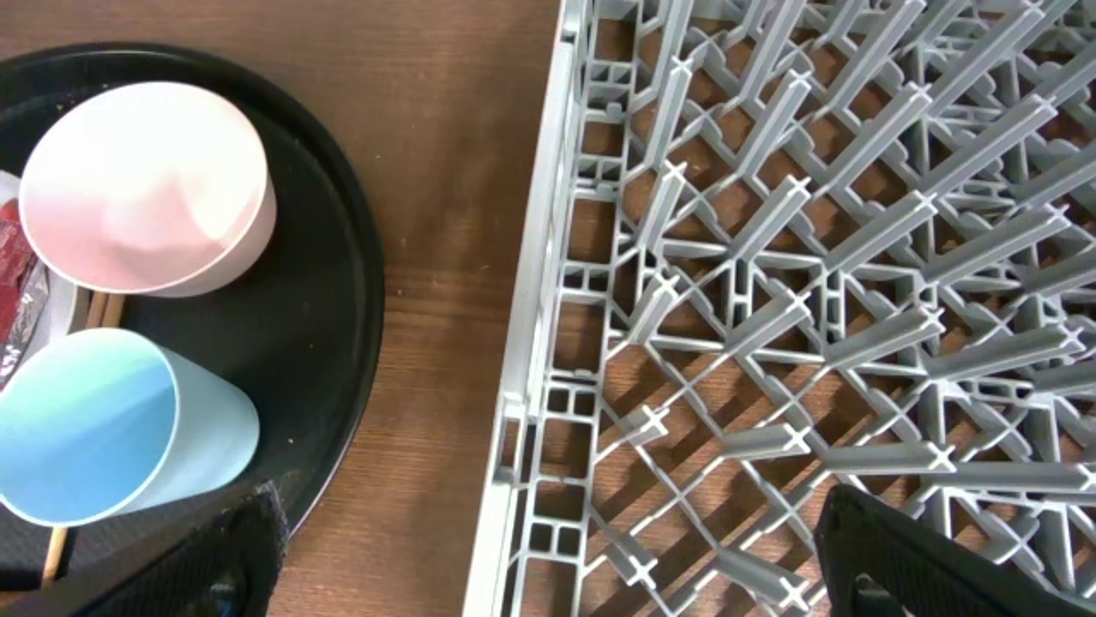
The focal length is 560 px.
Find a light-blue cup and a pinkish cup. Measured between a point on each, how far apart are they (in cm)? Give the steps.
Light-blue cup: pixel (127, 427), depth ≈ 27.0 cm
Pinkish cup: pixel (146, 191), depth ≈ 33.1 cm
Difference in the image plane ≈ 13.3 cm
Depth difference = 33.1 - 27.0 = 6.1 cm
Total distance = √(difference in the image plane² + depth difference²) = √(13.3² + 6.1²) = 14.6 cm
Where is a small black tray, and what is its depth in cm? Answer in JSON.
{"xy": [283, 331], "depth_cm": 31.6}
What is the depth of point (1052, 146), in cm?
32.4
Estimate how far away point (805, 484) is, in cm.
27.7
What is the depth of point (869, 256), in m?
0.279
